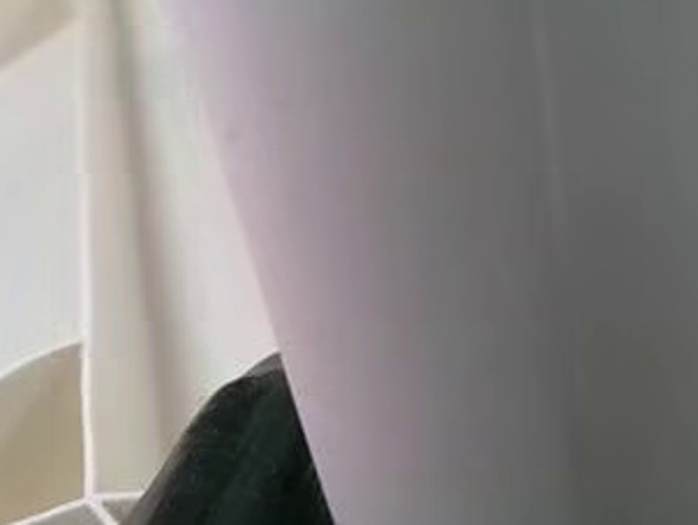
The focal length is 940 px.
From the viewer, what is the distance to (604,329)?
0.163 ft

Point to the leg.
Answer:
(518, 169)

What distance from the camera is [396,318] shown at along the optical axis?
0.052 m

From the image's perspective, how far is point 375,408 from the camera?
0.055 meters

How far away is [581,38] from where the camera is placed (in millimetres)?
47

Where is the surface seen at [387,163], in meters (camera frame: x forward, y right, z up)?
(0.050, 0.002, 0.005)

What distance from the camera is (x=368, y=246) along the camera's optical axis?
52mm

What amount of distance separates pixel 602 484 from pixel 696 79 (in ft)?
0.076

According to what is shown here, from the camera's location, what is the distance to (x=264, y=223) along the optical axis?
0.056 meters

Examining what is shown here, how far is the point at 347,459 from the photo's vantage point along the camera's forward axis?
0.058m

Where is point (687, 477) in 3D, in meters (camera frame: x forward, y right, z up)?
(0.052, 0.020, -0.012)

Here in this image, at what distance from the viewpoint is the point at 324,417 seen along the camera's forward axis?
5.9 cm
